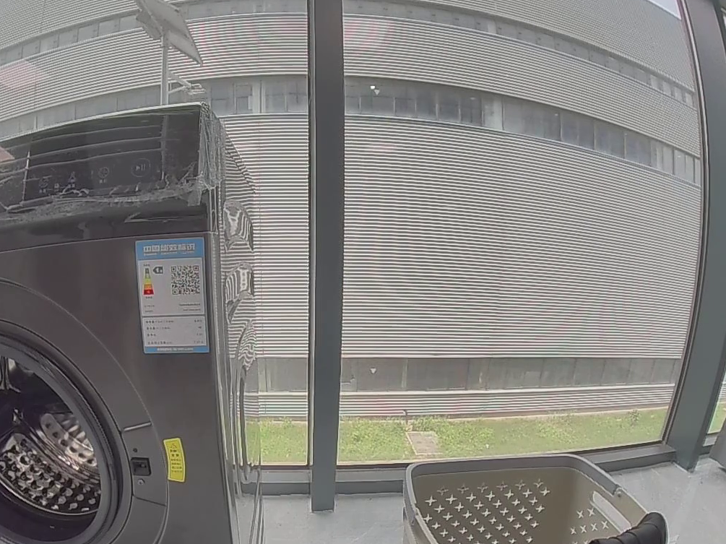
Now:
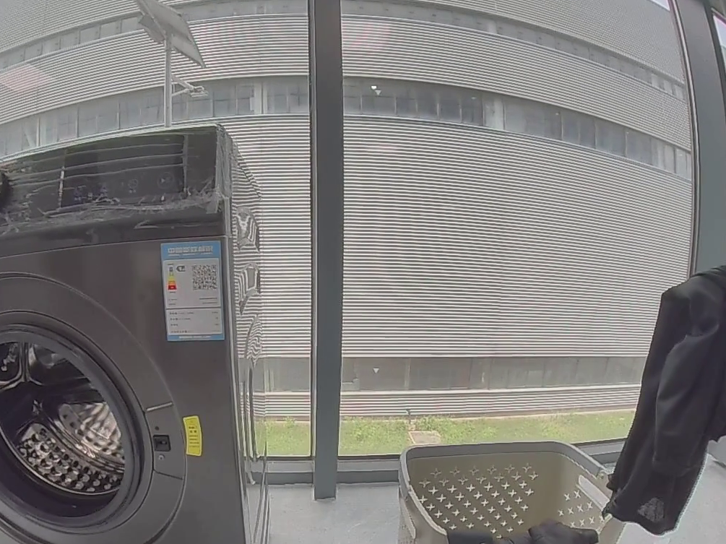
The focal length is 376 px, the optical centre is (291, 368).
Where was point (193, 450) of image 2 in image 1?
[175, 475]
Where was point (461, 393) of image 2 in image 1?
[464, 400]
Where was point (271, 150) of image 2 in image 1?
[269, 148]
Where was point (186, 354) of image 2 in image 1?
[166, 367]
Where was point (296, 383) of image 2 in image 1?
[292, 383]
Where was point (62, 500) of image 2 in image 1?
[40, 521]
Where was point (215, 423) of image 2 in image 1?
[199, 445]
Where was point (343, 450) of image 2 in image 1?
[341, 456]
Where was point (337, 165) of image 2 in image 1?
[337, 164]
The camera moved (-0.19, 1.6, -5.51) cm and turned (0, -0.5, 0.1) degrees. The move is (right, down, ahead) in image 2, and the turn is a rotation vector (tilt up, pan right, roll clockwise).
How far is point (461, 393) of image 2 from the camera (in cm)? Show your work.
Match in image 1: (464, 400)
Lens distortion: too large to triangulate
Depth by eye ≈ 114.5 cm
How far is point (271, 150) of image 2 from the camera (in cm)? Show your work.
Match in image 1: (269, 148)
Lens distortion: too large to triangulate
Depth by eye ≈ 92.7 cm
